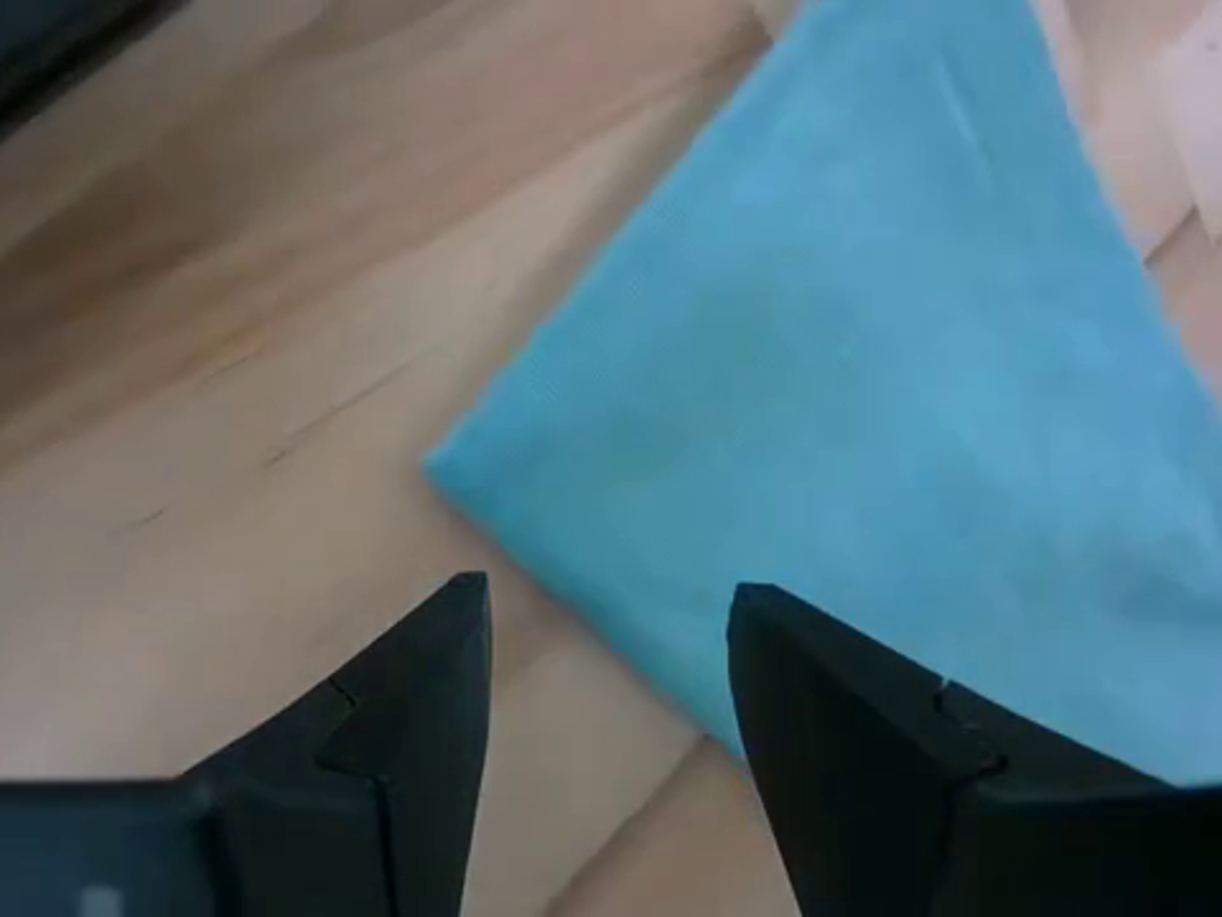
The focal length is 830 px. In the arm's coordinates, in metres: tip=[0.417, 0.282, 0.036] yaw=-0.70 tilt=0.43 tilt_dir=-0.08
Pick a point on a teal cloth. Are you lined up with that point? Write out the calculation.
Teal cloth: pixel (849, 398)
Where the gripper would land: (566, 584)
Gap right in the picture: about 0.050 m
Gap up in the picture: about 0.028 m
Picture right, in the arm's axes = (cos(yaw), sin(yaw)) = (cos(-0.70), sin(-0.70)) = (0.765, -0.644)
Picture up, in the arm's axes = (-sin(yaw), cos(yaw)) = (0.644, 0.765)
Move = gap right * picture right + gap up * picture up = 0.050 * (0.765, -0.644) + 0.028 * (0.644, 0.765) = (0.056, -0.011) m
New position = tip + move = (0.417, 0.282) + (0.056, -0.011) = (0.473, 0.271) m
Length of the move = sqrt(0.056^2 + (-0.011)^2) = 0.057 m
Lined up (within 0.02 m)? 0.057 >= 0.02, so no
